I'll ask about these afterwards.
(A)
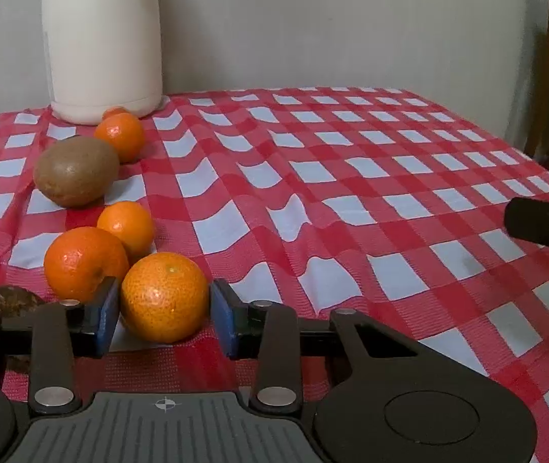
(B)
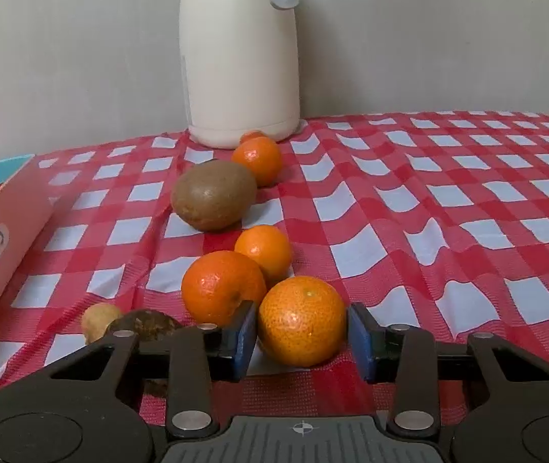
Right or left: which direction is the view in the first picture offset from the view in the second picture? right
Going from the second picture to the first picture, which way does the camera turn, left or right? right
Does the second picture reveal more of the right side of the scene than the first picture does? no
